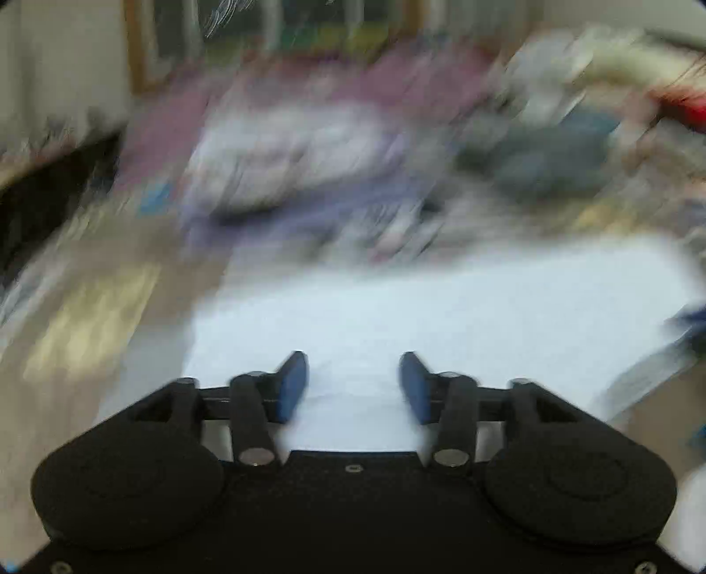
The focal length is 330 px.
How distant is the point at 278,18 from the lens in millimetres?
1113

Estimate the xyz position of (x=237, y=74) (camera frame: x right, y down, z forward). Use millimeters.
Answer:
(-479, -855, 1083)

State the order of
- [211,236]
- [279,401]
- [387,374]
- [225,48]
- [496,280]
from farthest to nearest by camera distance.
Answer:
1. [225,48]
2. [211,236]
3. [496,280]
4. [387,374]
5. [279,401]

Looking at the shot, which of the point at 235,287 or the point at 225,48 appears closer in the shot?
the point at 235,287

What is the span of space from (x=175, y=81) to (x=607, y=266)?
1532 millimetres

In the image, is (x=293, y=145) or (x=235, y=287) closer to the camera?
(x=235, y=287)

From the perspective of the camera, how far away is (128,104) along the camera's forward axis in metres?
1.13

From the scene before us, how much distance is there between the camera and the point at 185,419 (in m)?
0.07

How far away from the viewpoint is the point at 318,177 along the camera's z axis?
316mm

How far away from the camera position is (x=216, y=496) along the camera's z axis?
45 mm

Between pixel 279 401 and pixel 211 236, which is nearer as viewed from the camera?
pixel 279 401

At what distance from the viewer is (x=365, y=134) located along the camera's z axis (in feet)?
1.06

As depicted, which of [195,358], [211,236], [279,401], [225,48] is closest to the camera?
[279,401]

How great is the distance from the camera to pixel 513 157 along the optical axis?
32.0 cm

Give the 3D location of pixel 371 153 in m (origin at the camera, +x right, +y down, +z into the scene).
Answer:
(0.018, -0.139, 0.332)

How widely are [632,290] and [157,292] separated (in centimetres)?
35.6

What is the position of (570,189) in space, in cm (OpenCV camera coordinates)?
(28.2, -12.4, 34.9)

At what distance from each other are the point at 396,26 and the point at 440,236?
1538 mm

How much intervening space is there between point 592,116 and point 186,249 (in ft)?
3.34

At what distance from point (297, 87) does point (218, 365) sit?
1198 millimetres

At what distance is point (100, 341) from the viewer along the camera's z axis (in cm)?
18.0

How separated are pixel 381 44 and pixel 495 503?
169.5cm

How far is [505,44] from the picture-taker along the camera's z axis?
1.29 m
